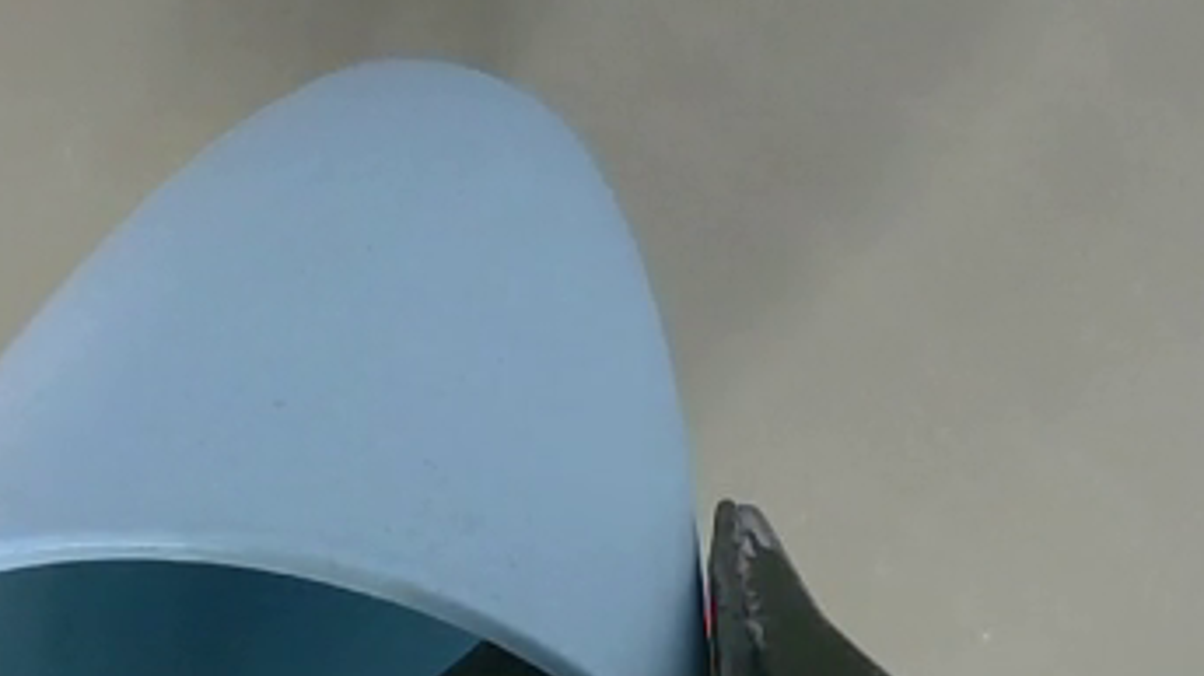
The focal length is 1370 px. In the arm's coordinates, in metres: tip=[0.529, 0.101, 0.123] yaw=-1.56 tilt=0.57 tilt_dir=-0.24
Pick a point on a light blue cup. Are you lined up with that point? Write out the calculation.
Light blue cup: at (341, 425)
Where the gripper would land: (593, 296)
Offset right in the image ≈ -0.029 m
Offset up in the image ≈ 0.030 m, after correcting for the viewing angle (in raw pixels, the point is below the landing spot)
Image right, in the arm's axes = (cos(yaw), sin(yaw)) = (cos(-1.56), sin(-1.56)) = (0.011, -1.000)
Image up, in the arm's axes = (-sin(yaw), cos(yaw)) = (1.000, 0.011)
Move = offset right × image right + offset up × image up = -0.029 × (0.011, -1.000) + 0.030 × (1.000, 0.011) = (0.030, 0.029) m
Target = tip + move = (0.529, 0.101) + (0.030, 0.029) = (0.559, 0.130) m
Distance to move = √(0.030² + 0.029²) = 0.042 m
Lined up (within 0.02 m)? 0.042 ≥ 0.02, so no
